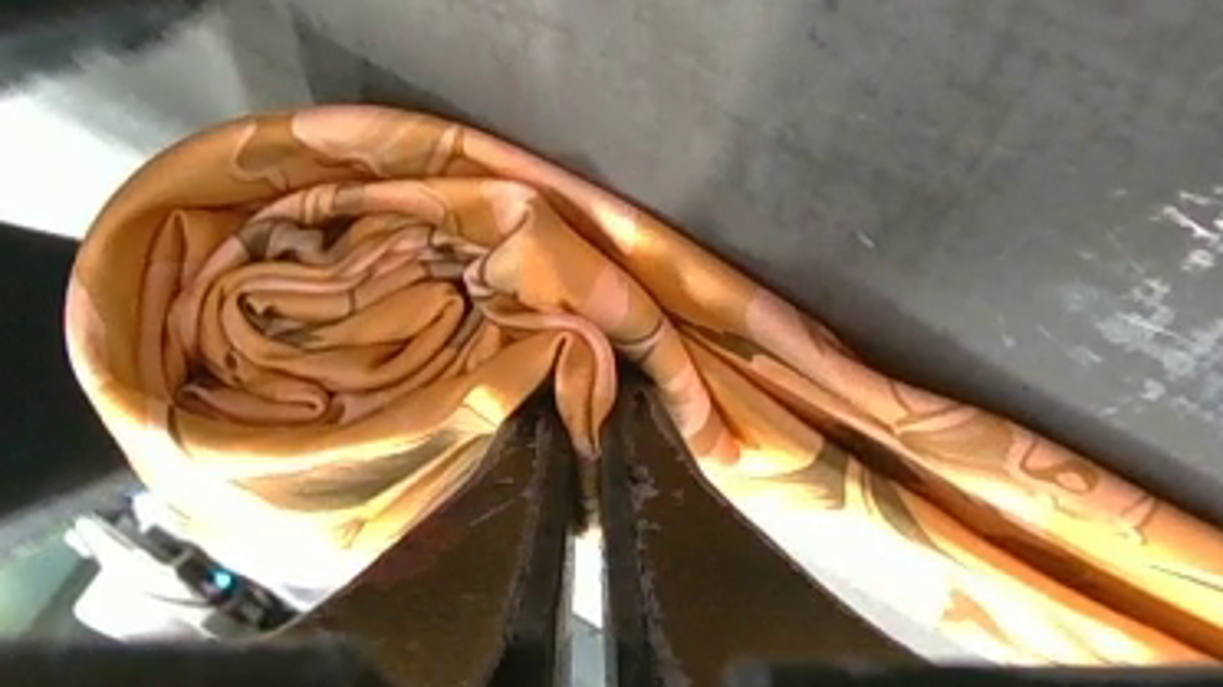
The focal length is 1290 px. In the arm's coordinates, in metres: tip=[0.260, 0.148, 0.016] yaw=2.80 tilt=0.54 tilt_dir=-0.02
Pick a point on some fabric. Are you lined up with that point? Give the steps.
Fabric: at (317, 297)
Where the gripper would land: (629, 339)
Error right in the picture ≈ -0.026 m
Error up in the picture ≈ 0.019 m
Picture right, in the arm's axes = (cos(yaw), sin(yaw)) = (cos(2.80), sin(2.80)) = (-0.942, 0.335)
Picture up, in the arm's axes = (-sin(yaw), cos(yaw)) = (-0.335, -0.942)
Move = error right · picture right + error up · picture up = -0.026 · (-0.942, 0.335) + 0.019 · (-0.335, -0.942) = (0.018, -0.027) m
Target = tip + move = (0.260, 0.148) + (0.018, -0.027) = (0.278, 0.121) m
Distance to move = √(0.018² + (-0.027)²) = 0.032 m
Lined up (within 0.02 m)? 0.032 ≥ 0.02, so no
